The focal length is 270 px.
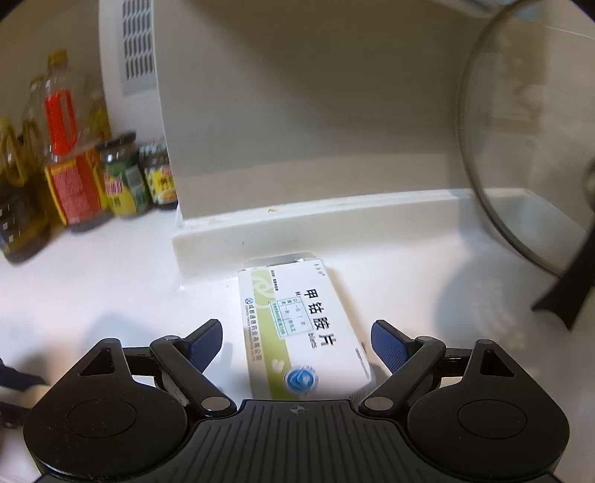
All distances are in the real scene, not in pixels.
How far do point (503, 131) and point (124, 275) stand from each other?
47.3 centimetres

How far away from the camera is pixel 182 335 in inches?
7.97

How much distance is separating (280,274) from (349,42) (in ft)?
0.62

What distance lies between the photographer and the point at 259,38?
15.4 cm

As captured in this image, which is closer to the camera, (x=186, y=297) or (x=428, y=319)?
(x=428, y=319)

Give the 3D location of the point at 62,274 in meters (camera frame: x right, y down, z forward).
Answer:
(-0.298, 0.021, 0.265)

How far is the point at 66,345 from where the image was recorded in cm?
18.3

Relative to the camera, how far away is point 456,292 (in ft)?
0.75

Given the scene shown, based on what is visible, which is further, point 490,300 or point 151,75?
point 151,75

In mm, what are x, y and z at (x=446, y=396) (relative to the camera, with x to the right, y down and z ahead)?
(37, 34, 55)

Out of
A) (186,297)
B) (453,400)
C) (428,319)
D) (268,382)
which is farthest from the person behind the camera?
(186,297)

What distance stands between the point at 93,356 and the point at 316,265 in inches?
6.14

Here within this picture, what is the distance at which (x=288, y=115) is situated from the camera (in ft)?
0.64

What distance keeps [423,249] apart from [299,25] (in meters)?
0.25

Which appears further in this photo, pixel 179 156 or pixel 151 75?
pixel 151 75

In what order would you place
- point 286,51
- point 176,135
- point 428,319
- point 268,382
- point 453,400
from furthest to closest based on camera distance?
point 428,319 > point 176,135 > point 286,51 > point 268,382 > point 453,400

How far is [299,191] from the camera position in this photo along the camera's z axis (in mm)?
237

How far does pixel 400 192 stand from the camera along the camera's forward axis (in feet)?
0.86

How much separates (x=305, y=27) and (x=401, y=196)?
0.18 m

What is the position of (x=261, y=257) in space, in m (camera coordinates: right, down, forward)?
(-0.030, -0.001, 0.251)

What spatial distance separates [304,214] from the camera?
0.778 feet

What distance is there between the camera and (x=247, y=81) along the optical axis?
0.17 metres

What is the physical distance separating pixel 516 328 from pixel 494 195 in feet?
0.59
